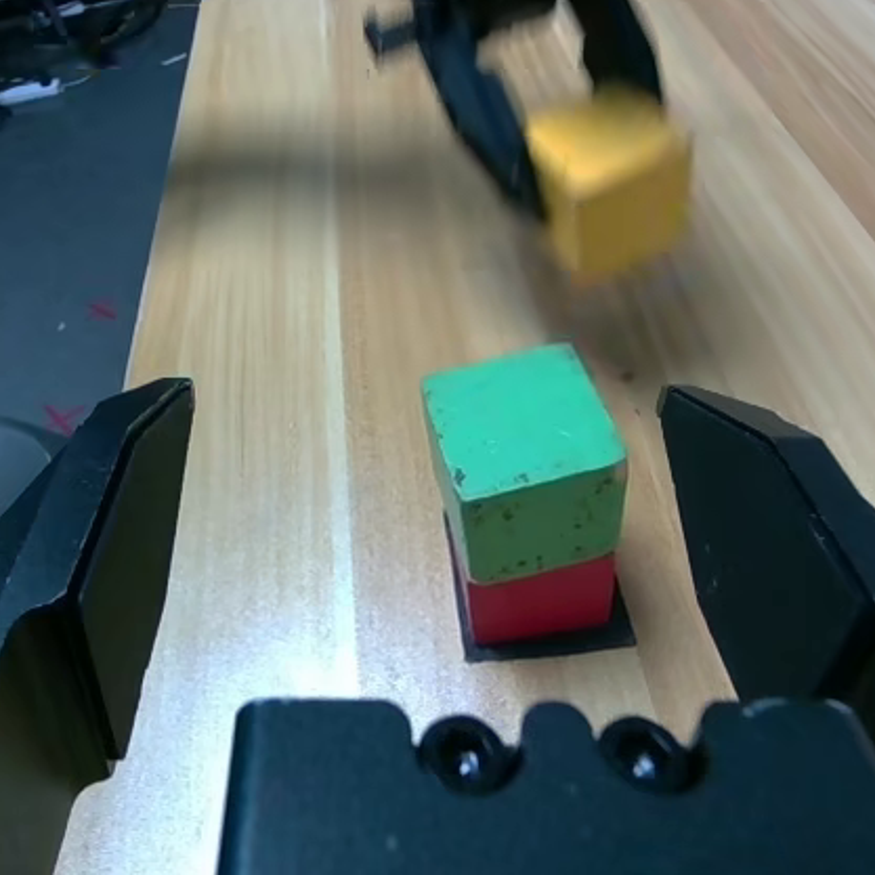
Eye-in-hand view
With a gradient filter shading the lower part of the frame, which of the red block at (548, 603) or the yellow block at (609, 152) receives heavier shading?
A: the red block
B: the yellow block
A: the red block

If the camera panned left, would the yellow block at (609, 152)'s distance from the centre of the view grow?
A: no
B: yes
B: yes

